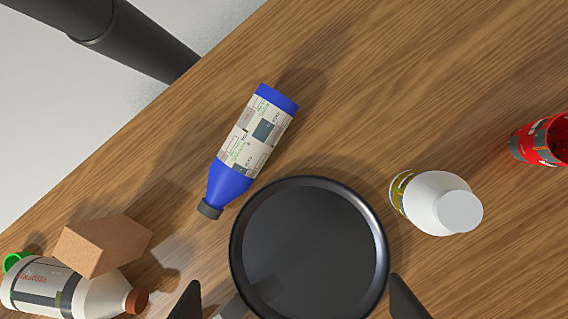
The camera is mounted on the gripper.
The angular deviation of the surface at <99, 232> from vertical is 0 deg.
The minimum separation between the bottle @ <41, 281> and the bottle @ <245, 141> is 5.0 in.
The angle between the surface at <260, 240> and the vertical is 90 deg.
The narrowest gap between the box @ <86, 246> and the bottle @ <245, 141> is 3.4 in.
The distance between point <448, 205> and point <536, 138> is 6.1 in.
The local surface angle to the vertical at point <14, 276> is 59 deg.
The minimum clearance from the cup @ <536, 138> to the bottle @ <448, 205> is 3.3 in.
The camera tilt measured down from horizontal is 79 deg.
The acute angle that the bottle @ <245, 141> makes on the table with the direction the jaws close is 55 deg.
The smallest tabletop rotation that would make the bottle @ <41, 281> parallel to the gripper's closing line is 7 deg.
